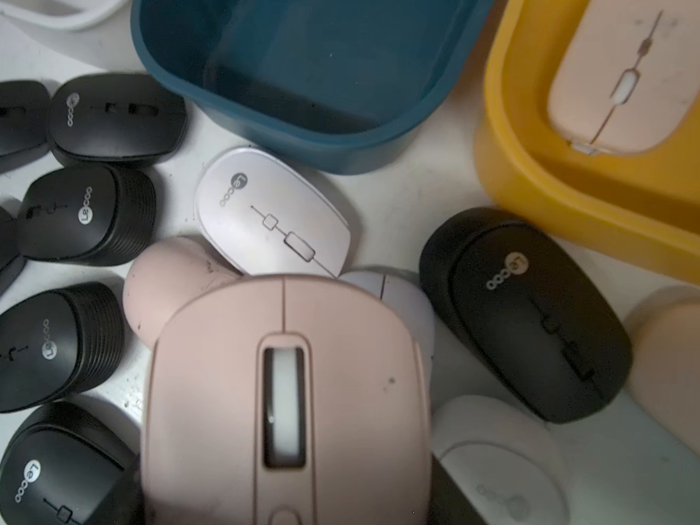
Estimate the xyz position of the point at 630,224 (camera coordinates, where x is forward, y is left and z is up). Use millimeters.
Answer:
(147, -96, 13)

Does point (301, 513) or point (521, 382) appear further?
point (521, 382)

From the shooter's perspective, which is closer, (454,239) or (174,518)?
(174,518)

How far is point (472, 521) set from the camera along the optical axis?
72 mm

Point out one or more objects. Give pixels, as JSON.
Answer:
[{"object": "pink mouse", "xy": [284, 413]}]

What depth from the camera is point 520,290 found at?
18.2cm

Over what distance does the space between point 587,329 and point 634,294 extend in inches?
1.75

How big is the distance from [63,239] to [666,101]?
31.5 centimetres

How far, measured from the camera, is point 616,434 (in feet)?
0.654

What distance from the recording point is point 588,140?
20.0 centimetres

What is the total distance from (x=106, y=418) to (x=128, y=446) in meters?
0.024

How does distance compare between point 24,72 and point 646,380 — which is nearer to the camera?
point 646,380

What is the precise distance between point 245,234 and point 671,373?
0.207m

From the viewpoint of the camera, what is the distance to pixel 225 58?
0.732 feet

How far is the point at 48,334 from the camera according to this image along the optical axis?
0.176m

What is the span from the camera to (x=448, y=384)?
0.663 ft

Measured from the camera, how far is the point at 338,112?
218mm

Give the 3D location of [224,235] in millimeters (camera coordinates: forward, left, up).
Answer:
(186, 68, 14)
